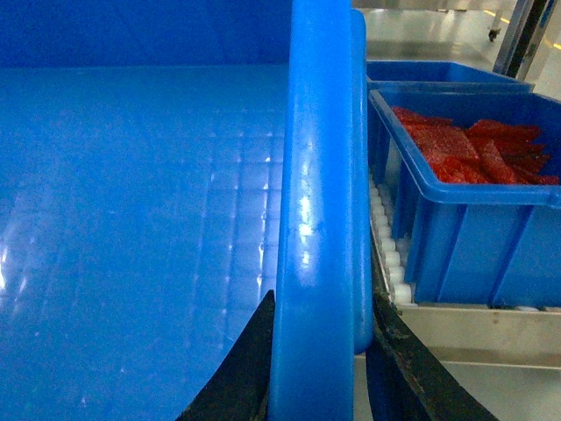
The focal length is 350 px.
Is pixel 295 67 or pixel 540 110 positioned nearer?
pixel 295 67

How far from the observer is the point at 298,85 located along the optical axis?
0.088 meters

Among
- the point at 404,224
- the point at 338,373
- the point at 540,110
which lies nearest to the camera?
the point at 338,373

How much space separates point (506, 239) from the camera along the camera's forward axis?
0.375 m

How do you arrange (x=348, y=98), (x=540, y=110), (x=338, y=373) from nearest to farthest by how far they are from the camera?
(x=338, y=373) → (x=348, y=98) → (x=540, y=110)

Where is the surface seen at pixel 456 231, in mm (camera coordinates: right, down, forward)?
(180, 14, 374)

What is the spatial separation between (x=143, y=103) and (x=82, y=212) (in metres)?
0.099

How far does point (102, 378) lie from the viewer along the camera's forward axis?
212 mm

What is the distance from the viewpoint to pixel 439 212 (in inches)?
14.40

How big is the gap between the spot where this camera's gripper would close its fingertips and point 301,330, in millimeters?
33

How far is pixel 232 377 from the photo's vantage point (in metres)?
0.065

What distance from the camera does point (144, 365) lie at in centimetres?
21.3

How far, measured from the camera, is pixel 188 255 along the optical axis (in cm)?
23.6

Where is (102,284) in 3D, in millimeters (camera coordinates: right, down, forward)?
(-123, 44, 234)

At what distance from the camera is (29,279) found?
238mm

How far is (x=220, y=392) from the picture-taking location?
62 millimetres

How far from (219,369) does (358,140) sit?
0.193 ft

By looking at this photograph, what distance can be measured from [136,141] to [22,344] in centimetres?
15.6

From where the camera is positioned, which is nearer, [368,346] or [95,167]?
[368,346]

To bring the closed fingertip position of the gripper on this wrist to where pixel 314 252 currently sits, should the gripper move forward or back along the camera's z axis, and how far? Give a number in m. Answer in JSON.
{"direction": "back", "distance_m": 0.026}

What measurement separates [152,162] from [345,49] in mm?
209

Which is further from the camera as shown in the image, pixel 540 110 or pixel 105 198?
pixel 540 110

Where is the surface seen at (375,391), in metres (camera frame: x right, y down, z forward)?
(0.020, 0.039, 0.079)

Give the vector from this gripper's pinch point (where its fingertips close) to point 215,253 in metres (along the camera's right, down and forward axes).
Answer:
(-0.057, 0.001, 0.134)

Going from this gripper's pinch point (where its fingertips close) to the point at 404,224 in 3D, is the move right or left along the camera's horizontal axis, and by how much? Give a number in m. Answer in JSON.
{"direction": "right", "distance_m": 0.154}

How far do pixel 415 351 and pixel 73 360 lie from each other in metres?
0.223

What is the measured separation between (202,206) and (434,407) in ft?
0.690
